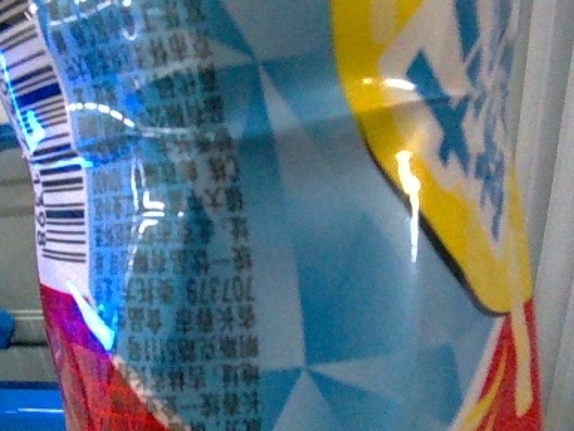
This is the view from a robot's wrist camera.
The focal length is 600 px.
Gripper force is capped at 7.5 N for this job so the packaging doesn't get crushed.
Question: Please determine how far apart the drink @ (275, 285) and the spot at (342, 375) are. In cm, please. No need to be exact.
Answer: 1 cm

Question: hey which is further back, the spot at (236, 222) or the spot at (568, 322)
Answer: the spot at (568, 322)

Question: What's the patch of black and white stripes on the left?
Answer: It's a barcode printed on the packaging.

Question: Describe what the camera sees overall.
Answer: A shiny packaged item with a blue, yellow and red label fills most of the view, very close to the camera. The label has small Chinese print that looks upside down, and a barcode on the left. Pale ridged surfaces and a bit of blue show in the background.

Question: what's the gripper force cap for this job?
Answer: The gripper force is capped at 7.5 N.

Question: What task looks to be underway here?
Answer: Unclear, maybe handling a packaged drink

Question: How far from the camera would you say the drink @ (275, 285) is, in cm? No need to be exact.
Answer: 6 cm

